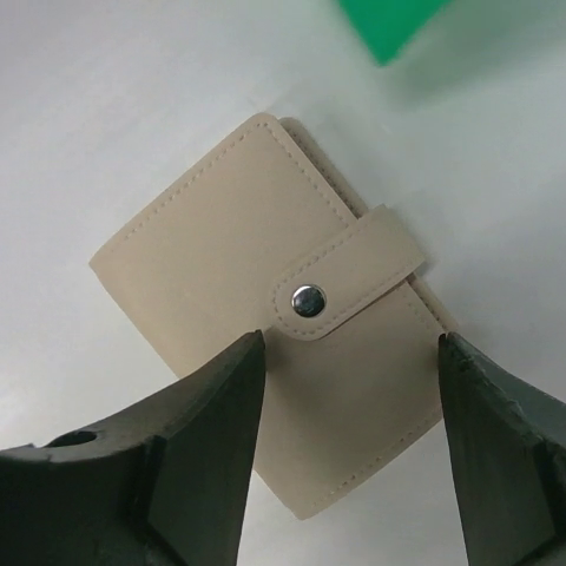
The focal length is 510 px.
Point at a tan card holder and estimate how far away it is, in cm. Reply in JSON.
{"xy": [260, 230], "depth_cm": 14.8}
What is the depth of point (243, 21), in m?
0.160
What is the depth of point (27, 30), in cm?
16.2
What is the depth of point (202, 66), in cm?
16.1
